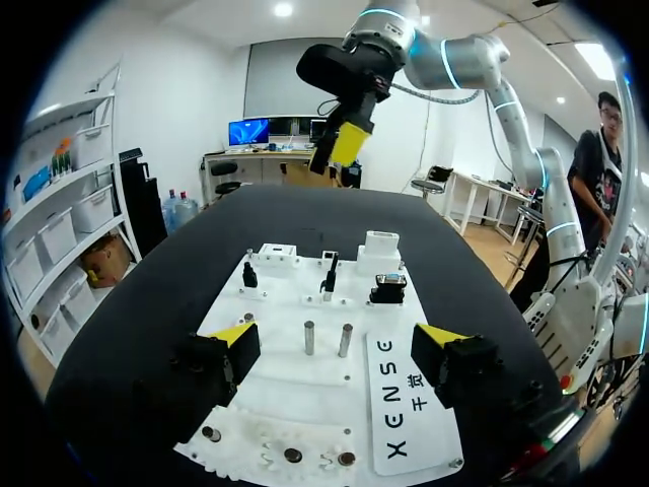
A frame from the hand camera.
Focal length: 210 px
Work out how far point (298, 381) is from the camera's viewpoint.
0.15 metres.
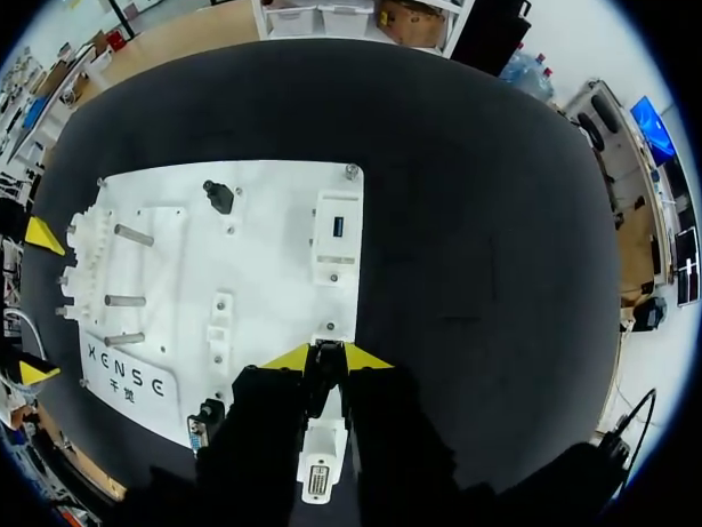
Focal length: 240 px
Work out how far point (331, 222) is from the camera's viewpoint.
0.14 metres.
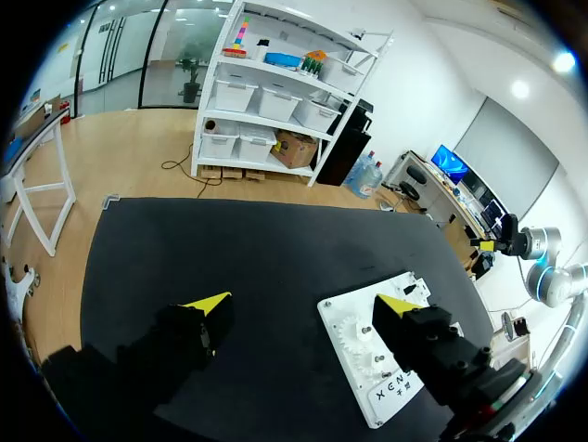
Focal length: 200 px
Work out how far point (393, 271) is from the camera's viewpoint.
0.41 metres.
